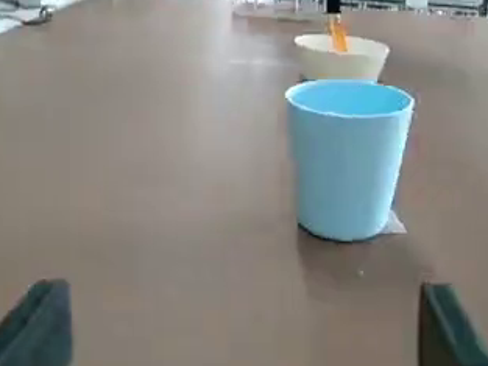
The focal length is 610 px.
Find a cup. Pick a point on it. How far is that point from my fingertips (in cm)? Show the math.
Where the fingertips would meet: pixel (248, 290), depth: about 15.6 cm
Cup: pixel (348, 161), depth: about 34.0 cm
Forward = object depth - fingertip depth = 34.0 - 15.6 = 18.4 cm
Right of the fingertips: about 4.7 cm
Down from the fingertips: about -1.3 cm
Straight-line distance = sqrt(forward^2 + right^2 + down^2) = sqrt(18.4^2 + 4.7^2 + (-1.3)^2) = 19.0 cm
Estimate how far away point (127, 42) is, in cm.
88.7
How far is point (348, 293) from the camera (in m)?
0.317
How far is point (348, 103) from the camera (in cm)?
39.9
